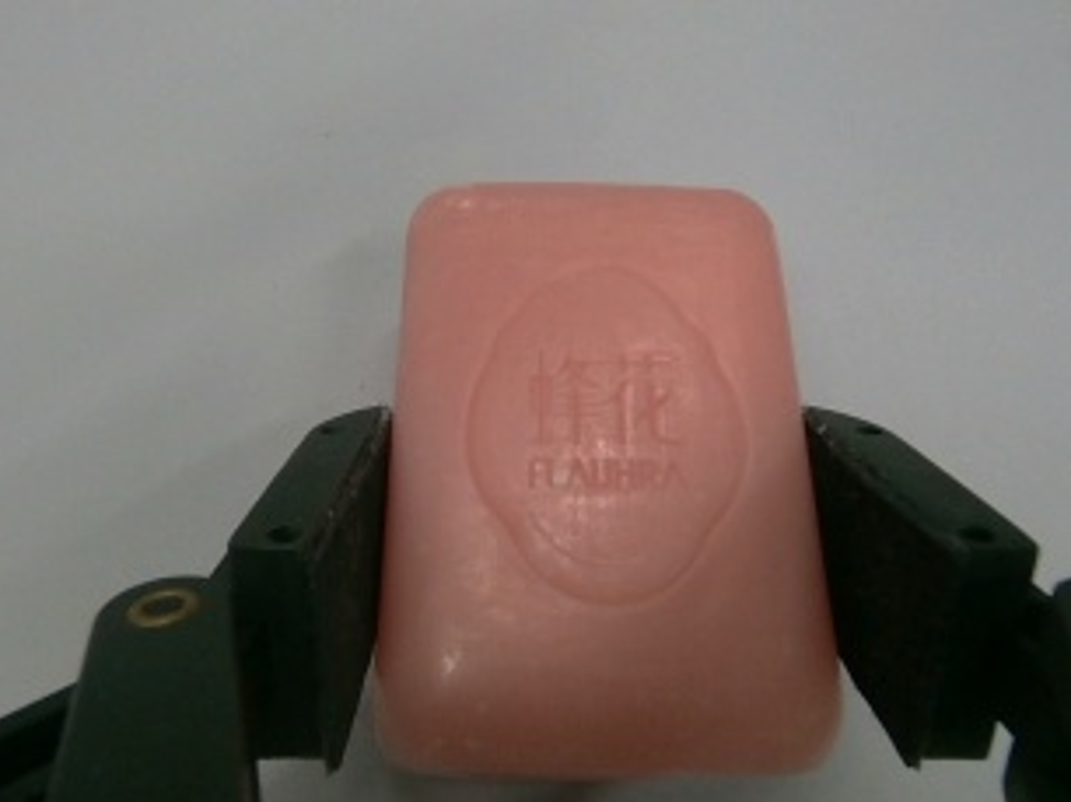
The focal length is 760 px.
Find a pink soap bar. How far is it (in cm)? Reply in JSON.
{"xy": [607, 646], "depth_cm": 7.4}
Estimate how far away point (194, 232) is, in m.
0.132
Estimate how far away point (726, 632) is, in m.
0.075
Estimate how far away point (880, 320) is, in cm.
13.3
